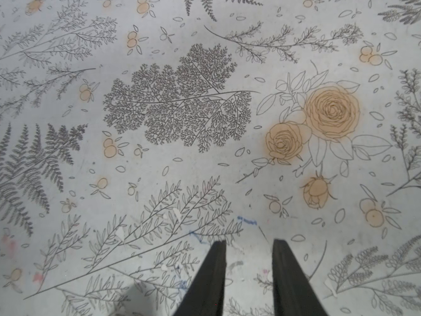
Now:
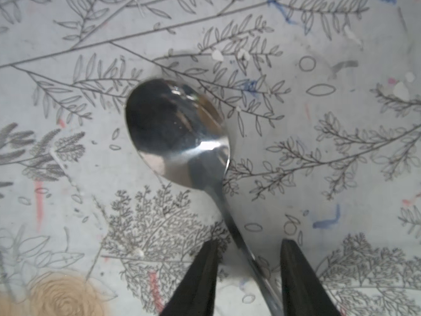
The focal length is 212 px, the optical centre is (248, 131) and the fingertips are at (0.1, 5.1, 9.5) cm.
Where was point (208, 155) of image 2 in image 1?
out of view
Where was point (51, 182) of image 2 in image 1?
out of view
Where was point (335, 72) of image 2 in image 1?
[231, 270]
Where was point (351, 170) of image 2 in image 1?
out of view
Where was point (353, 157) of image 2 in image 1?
out of view
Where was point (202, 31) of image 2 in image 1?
[156, 254]
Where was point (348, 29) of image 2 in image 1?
[234, 242]
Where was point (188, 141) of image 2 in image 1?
out of view
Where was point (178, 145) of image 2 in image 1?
out of view
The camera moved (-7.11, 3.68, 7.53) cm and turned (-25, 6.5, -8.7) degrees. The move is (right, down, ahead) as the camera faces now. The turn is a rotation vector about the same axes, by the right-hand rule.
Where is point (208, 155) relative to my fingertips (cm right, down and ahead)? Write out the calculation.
Same point in image 1: out of view, so can't triangulate
Depth by eye ≈ 8.5 cm
Right of the camera = (x - centre x) · depth / focal length = (208 - 248) · 8.5 / 212 = -1.6 cm
Down from the camera = (y - centre y) · depth / focal length = (155 - 131) · 8.5 / 212 = 1.0 cm
Offset = (right, down, depth) - fingertips = (-1.6, 1.0, 8.5) - (0.1, 5.1, 9.5) = (-1.7, -4.1, -1.0) cm
Would the fingertips close on that exact spot? no
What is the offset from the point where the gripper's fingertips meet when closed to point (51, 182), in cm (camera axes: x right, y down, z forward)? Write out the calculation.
Same point in image 1: out of view, so can't triangulate
Depth by eye ≈ 9.4 cm
Right of the camera ≈ -8.8 cm
Down from the camera ≈ 2.1 cm
Offset = (right, down, depth) - fingertips = (-8.8, 2.1, 9.4) - (0.1, 5.1, 9.5) = (-8.9, -3.0, -0.1) cm
Would the fingertips close on that exact spot? no
